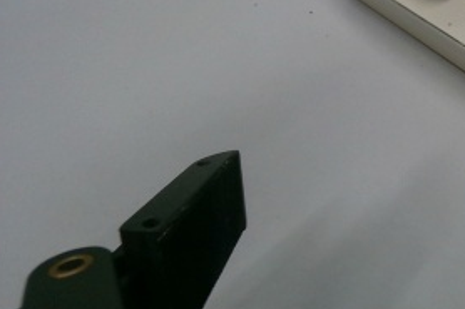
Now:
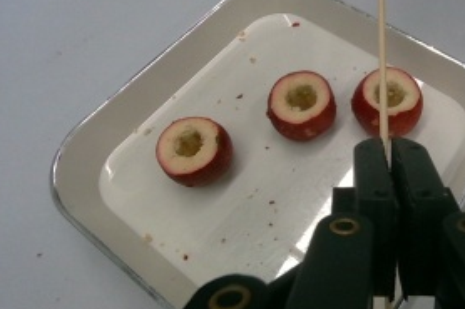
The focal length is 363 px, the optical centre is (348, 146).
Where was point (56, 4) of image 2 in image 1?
out of view
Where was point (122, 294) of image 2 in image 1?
[374, 41]
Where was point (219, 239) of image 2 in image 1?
[447, 23]
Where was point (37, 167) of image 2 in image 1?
out of view
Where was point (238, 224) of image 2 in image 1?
[460, 18]
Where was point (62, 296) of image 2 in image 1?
[330, 34]
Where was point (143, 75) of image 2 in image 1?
out of view
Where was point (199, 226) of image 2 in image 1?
[431, 14]
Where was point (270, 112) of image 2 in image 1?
out of view
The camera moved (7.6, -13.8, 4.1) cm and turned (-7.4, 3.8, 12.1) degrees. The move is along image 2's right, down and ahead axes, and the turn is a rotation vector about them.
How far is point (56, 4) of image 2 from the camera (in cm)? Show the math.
In image 1: out of view, so can't triangulate
Estimated depth ≈ 21.1 cm
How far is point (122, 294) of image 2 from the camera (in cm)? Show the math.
In image 1: (374, 41)
Lens distortion: small
Corrected for the turn = (374, 41) rotated by (7.4, -3.8, -12.1) degrees = (322, -12)
Parallax in y = -12 - 294 = -306 px
Pixels from centre = -12 - 146 = -158 px
Depth = (focal length × move down - pixels from centre × move ahead) / parallax = (363 × (-13.8) - (-158) × 4.1) / (-306) = (-5009.4 - (-647.8)) / (-306) = -4361.6 / (-306) = 14.3 cm
